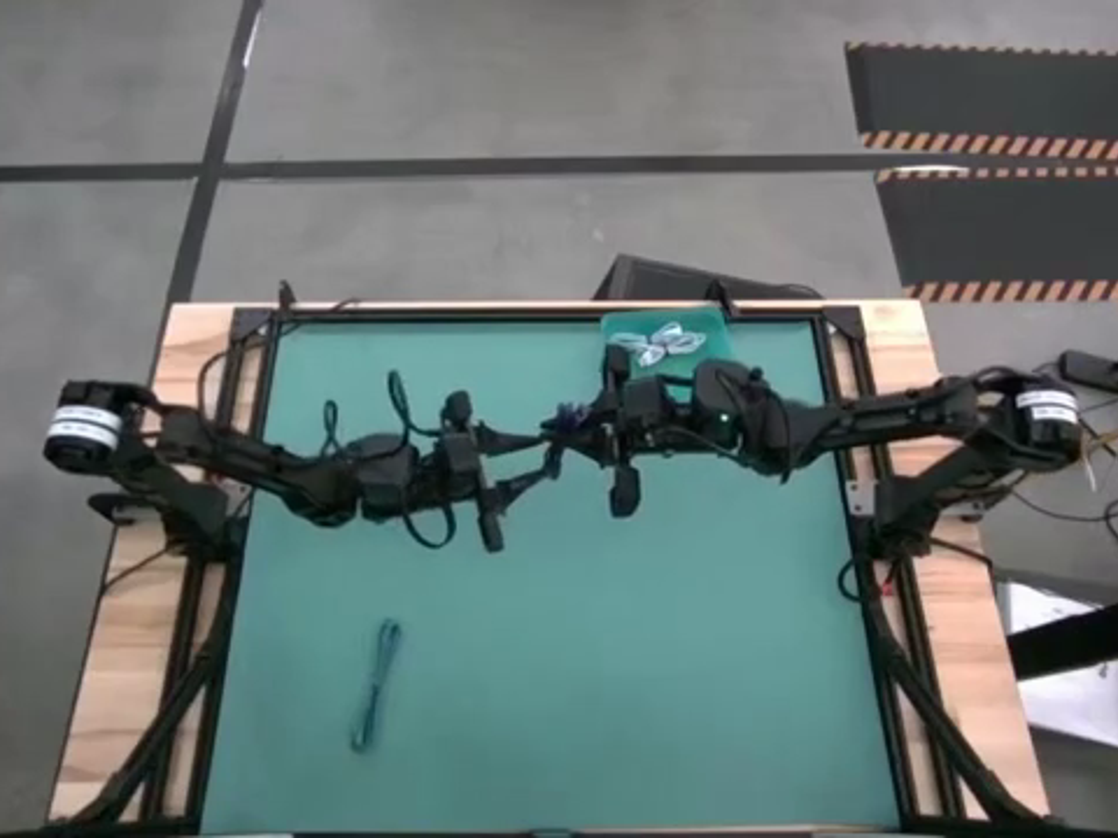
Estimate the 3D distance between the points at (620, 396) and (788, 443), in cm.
18.1
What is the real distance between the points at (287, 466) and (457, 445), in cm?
18.1
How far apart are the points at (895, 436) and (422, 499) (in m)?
0.495
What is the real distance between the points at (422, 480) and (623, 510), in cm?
22.4
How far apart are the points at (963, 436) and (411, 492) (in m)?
0.558
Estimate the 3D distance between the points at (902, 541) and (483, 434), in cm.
53.4
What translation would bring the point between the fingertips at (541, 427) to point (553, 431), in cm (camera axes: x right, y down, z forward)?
1.2, 0.5, -0.7
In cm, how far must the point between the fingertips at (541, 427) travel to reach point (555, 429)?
1.7
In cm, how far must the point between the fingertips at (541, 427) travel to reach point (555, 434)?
1.7
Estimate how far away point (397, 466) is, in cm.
75.2
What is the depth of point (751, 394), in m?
0.723
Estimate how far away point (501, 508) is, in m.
0.835
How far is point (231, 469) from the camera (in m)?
0.736
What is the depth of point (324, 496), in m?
0.808
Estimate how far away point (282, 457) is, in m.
0.783
